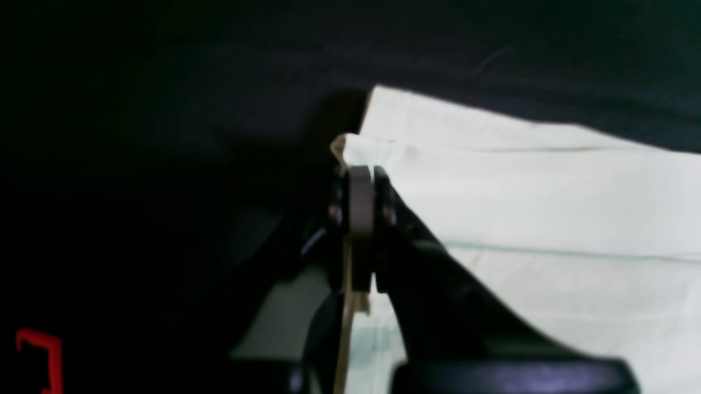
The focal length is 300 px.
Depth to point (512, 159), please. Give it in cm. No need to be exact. The camera is 16 cm from point (512, 159).
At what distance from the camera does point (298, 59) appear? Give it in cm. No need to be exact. Approximately 17 cm.
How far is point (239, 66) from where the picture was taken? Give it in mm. Maybe 165 mm.
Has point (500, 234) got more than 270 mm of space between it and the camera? no
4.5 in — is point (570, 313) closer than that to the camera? no
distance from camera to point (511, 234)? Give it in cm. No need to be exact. 16 cm from the camera.
